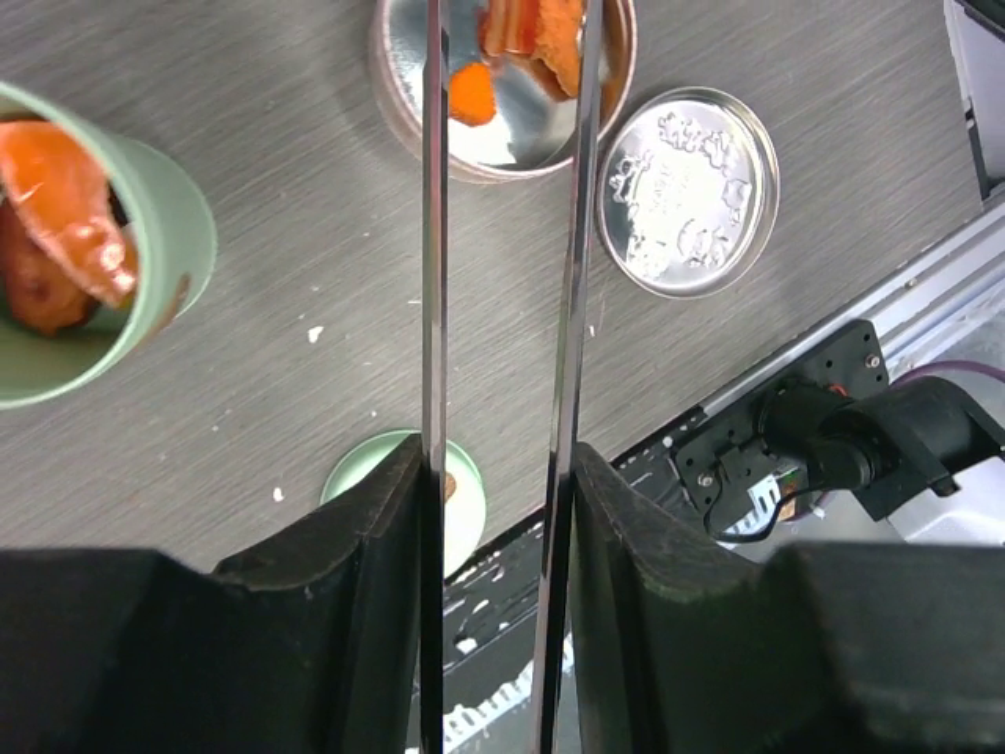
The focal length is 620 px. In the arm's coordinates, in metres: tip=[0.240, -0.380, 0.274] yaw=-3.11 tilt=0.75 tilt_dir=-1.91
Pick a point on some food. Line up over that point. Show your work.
Food: pixel (473, 101)
Going straight down, the gripper lands at: (370, 331)
Offset right in the image ≈ 0.058 m
Offset up in the image ≈ 0.133 m
Image right, in the arm's axes = (cos(yaw), sin(yaw)) = (cos(-3.11), sin(-3.11)) = (-1.000, -0.032)
Image up, in the arm's axes = (-sin(yaw), cos(yaw)) = (0.032, -1.000)
Move = offset right · image right + offset up · image up = 0.058 · (-1.000, -0.032) + 0.133 · (0.032, -1.000) = (-0.054, -0.135) m
Goal = tip + move = (0.240, -0.380) + (-0.054, -0.135) = (0.186, -0.515) m
Distance to move = √((-0.054)² + (-0.135)²) = 0.145 m
Already lined up (within 0.02 m)? 0.145 ≥ 0.02, so no
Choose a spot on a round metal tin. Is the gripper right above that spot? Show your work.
Round metal tin: pixel (688, 173)
Going straight down, the gripper lands at: (370, 331)
Offset right in the image ≈ 0.216 m
Offset up in the image ≈ 0.104 m
Image right, in the arm's axes = (cos(yaw), sin(yaw)) = (cos(-3.11), sin(-3.11)) = (-1.000, -0.032)
Image up, in the arm's axes = (-sin(yaw), cos(yaw)) = (0.032, -1.000)
Move = offset right · image right + offset up · image up = 0.216 · (-1.000, -0.032) + 0.104 · (0.032, -1.000) = (-0.213, -0.111) m
Goal = tip + move = (0.240, -0.380) + (-0.213, -0.111) = (0.027, -0.491) m
Distance to move = √((-0.213)² + (-0.111)²) = 0.240 m
Lined up (within 0.02 m)? 0.240 ≥ 0.02, so no
